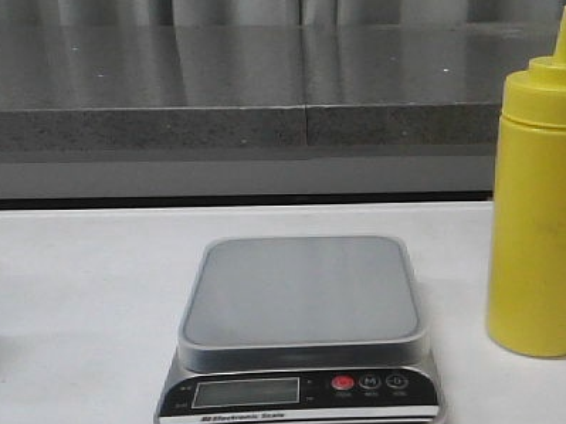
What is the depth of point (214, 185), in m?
0.670
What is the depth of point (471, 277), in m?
0.517
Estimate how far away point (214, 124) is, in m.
0.629
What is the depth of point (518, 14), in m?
1.250
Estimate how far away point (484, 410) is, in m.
0.378
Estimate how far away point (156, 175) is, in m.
0.666
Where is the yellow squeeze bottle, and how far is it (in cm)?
(559, 116), 36.8 cm
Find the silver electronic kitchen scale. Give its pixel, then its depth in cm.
(301, 365), 37.8 cm
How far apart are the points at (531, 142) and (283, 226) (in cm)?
28.8
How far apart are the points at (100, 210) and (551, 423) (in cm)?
46.0
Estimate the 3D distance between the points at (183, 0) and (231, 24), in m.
0.093
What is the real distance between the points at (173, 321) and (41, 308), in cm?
9.8
